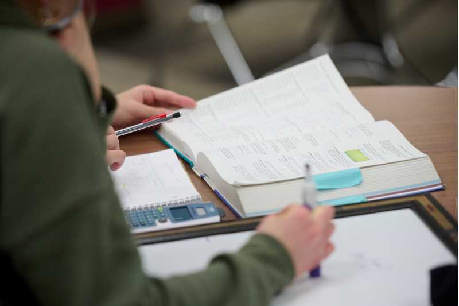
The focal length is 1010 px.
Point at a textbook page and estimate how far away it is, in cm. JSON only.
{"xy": [308, 151], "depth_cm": 129.5}
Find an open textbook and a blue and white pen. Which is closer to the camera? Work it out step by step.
Open textbook: pixel (297, 135), depth ≈ 134.9 cm
Blue and white pen: pixel (310, 204), depth ≈ 106.7 cm
Comparison: 106.7 < 134.9
Answer: blue and white pen
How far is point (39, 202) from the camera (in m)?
0.88
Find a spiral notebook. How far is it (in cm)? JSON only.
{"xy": [154, 182], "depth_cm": 128.1}
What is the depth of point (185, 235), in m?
1.15
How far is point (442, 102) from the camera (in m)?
1.52
